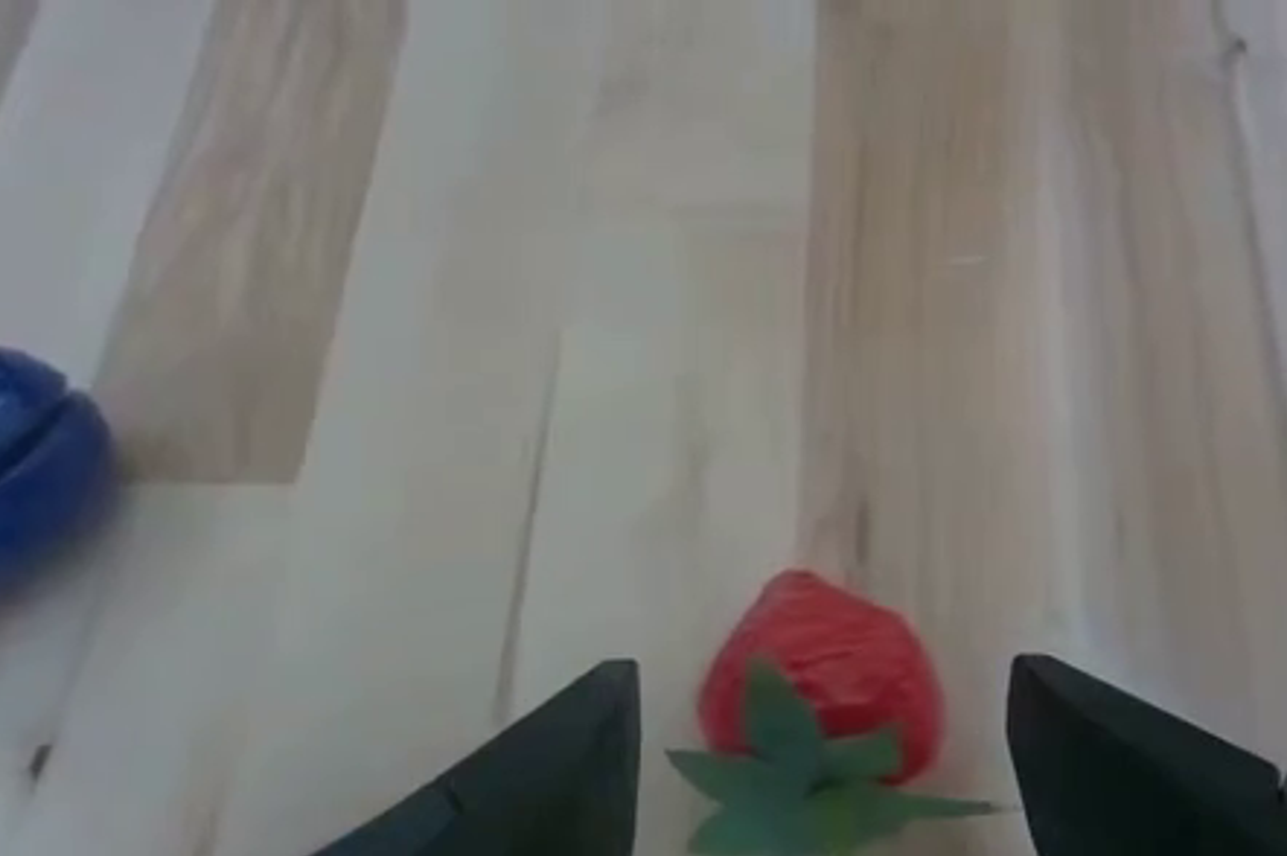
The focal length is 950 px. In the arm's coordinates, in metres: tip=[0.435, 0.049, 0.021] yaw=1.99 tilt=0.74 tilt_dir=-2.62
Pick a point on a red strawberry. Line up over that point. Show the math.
Red strawberry: at (819, 685)
Spot straight below the gripper: (830, 701)
Gap right in the image ≈ -0.001 m
Gap up in the image ≈ 0.003 m
Image right, in the arm's axes = (cos(yaw), sin(yaw)) = (cos(1.99), sin(1.99)) = (-0.407, 0.913)
Image up, in the arm's axes = (-sin(yaw), cos(yaw)) = (-0.913, -0.407)
Move = gap right × image right + gap up × image up = -0.001 × (-0.407, 0.913) + 0.003 × (-0.913, -0.407) = (-0.002, -0.002) m
New position = tip + move = (0.435, 0.049) + (-0.002, -0.002) = (0.433, 0.047) m
Distance to move = √((-0.002)² + (-0.002)²) = 0.003 m
Lined up before moving (within 0.02 m)? 0.003 < 0.02, so yes
